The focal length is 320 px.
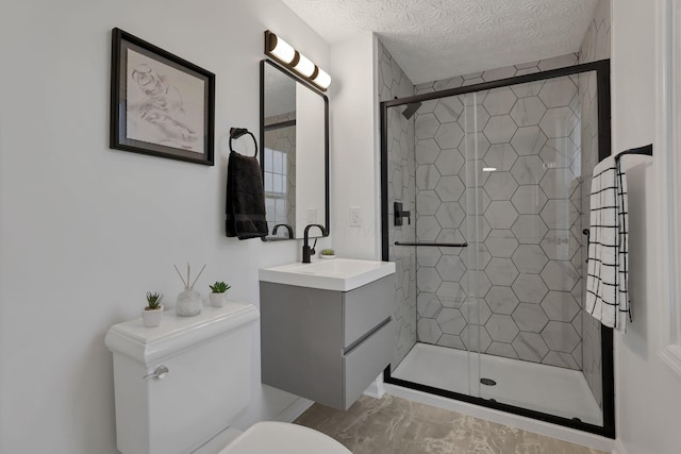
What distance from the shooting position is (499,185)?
2299 mm

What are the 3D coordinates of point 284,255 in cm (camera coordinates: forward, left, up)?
(184, 32, -17)

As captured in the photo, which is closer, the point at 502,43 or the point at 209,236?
the point at 209,236

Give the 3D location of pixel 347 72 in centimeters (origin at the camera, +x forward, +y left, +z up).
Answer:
(221, -5, 107)

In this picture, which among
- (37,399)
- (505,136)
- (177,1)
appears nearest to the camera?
(37,399)

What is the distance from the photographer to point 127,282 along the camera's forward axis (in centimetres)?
108

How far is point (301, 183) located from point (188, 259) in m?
0.88

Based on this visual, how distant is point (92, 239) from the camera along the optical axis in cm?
99

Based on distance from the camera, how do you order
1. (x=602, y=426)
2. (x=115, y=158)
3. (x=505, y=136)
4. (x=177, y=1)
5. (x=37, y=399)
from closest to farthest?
1. (x=37, y=399)
2. (x=115, y=158)
3. (x=177, y=1)
4. (x=602, y=426)
5. (x=505, y=136)

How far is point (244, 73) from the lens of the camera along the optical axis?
1562mm

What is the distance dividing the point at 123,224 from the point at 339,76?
173 centimetres

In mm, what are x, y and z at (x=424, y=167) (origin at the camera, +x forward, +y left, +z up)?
(2535, -662, 472)

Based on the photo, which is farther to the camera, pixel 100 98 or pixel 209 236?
pixel 209 236

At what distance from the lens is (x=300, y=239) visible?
6.46ft

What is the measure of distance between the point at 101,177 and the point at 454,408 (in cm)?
215

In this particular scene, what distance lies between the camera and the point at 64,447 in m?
0.93

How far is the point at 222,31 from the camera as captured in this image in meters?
1.45

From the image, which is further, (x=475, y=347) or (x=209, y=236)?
(x=475, y=347)

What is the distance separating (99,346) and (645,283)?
1939 mm

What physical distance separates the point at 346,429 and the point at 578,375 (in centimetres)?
154

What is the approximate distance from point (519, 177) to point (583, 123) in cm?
47

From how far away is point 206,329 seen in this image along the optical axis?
1.03m

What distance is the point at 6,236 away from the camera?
0.83m
